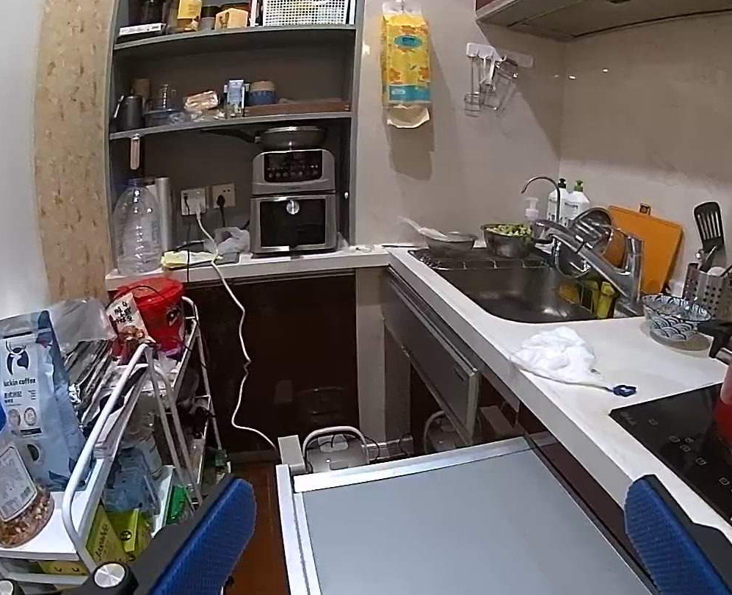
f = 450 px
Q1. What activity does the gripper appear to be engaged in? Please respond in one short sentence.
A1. The open gripper is empty and facing a kitchen work area, but no specific task is evident.

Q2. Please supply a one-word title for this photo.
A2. Kitchen

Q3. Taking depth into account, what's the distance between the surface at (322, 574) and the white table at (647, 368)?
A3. Roughly 57.6 centimetres.

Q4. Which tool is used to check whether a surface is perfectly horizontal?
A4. A spirit level

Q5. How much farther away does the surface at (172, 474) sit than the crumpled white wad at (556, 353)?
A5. Roughly 27.6 centimetres.

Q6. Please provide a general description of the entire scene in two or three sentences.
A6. The photo shows a compact kitchen with an L-shaped light countertop, a metal sink, and a black cooktop at the right edge. Shelves holding assorted items stand above a silver and black appliance at the back, while a crowded white cart occupies the left side. Two blue gripper fingers are visible at the bottom of the frame.

